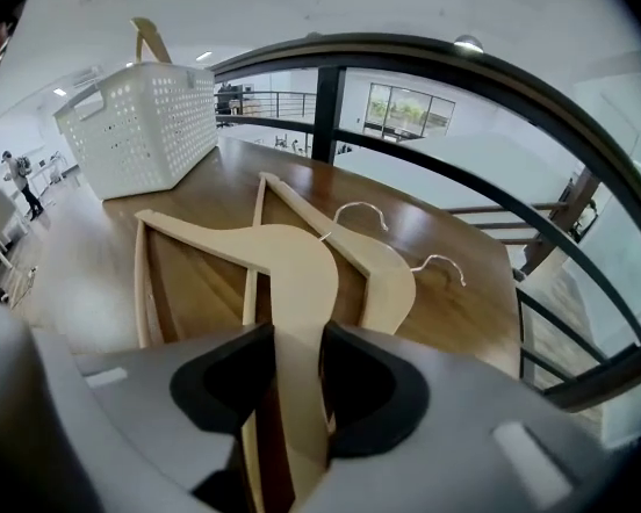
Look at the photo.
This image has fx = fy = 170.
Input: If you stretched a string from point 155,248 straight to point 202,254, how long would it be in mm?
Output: 80
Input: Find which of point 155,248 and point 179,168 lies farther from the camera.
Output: point 179,168
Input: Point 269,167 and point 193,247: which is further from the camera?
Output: point 269,167
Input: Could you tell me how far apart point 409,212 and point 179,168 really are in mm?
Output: 416
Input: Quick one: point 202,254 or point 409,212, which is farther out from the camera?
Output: point 409,212
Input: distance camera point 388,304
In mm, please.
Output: 143
